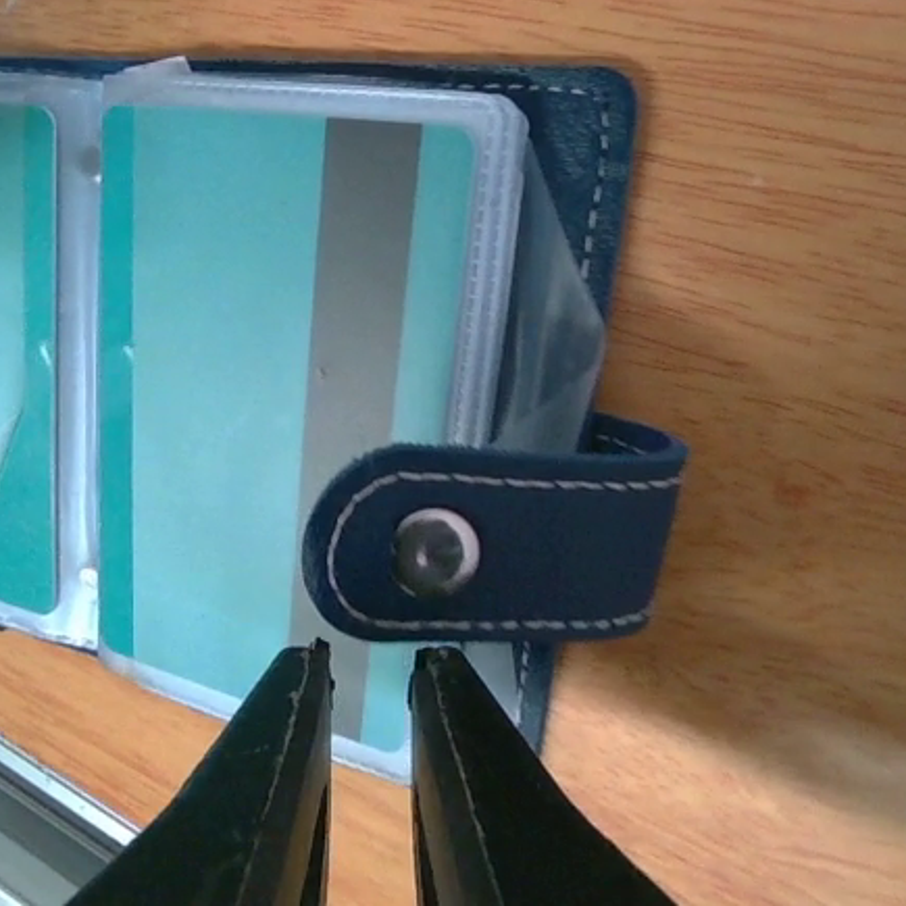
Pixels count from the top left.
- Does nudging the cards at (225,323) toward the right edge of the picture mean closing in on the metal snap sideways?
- yes
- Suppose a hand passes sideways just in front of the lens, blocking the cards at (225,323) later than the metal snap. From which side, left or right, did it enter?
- right
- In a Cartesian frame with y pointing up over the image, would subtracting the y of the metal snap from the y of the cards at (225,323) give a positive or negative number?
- positive
